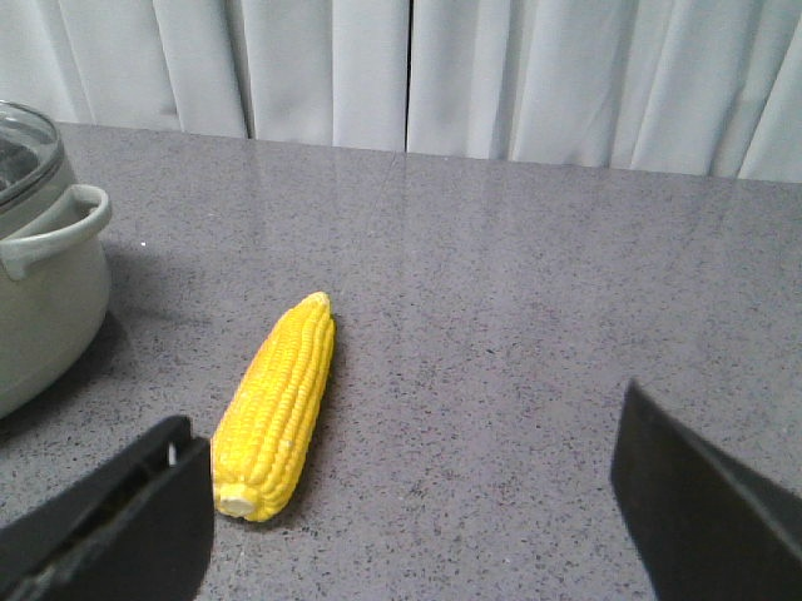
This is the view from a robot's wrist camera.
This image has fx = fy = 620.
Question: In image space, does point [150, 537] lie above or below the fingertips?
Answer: below

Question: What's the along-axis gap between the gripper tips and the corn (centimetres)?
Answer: about 17.2 cm

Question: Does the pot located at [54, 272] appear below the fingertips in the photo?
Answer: no

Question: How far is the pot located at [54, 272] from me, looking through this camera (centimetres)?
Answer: about 36.3 cm

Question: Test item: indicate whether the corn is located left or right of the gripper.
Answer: left

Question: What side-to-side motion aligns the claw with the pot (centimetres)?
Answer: 20.4 cm to the left

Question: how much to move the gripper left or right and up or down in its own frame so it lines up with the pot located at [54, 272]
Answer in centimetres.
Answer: 20.4 cm to the left, 4.9 cm down

